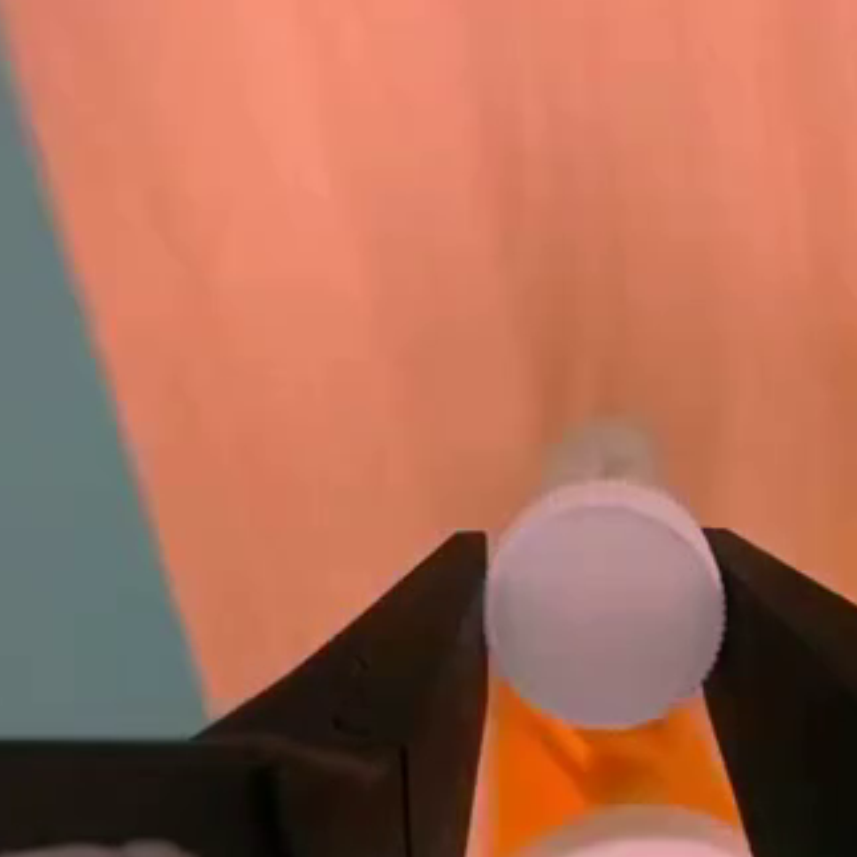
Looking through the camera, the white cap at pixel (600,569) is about 3.4in away.
